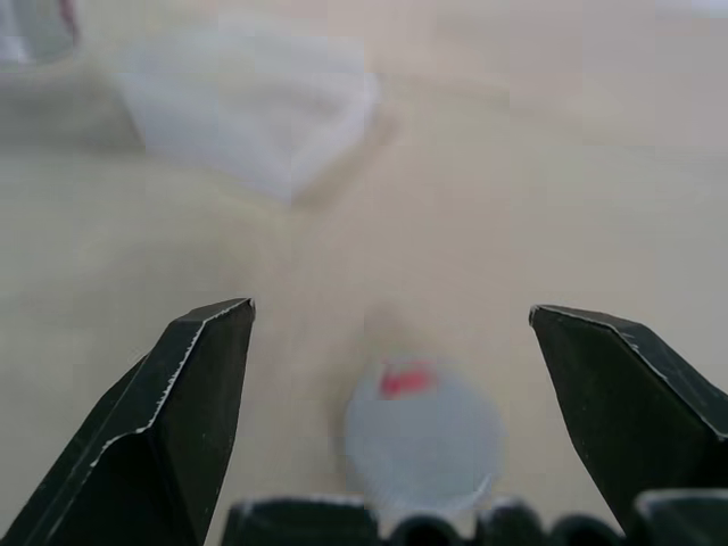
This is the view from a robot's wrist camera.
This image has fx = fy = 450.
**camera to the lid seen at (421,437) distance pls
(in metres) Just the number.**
0.142

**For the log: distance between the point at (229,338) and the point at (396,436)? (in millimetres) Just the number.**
79

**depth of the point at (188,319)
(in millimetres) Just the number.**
79

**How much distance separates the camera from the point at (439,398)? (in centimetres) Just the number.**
15.0

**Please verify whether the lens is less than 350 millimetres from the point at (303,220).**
yes

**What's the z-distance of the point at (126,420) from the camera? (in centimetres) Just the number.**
5.8

